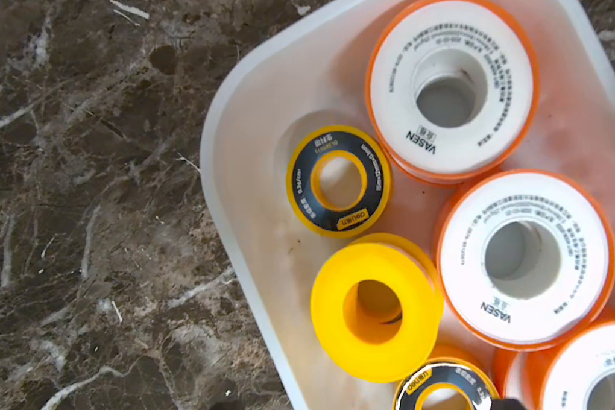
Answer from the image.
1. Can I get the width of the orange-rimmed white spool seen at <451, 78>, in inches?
around 2.8 in
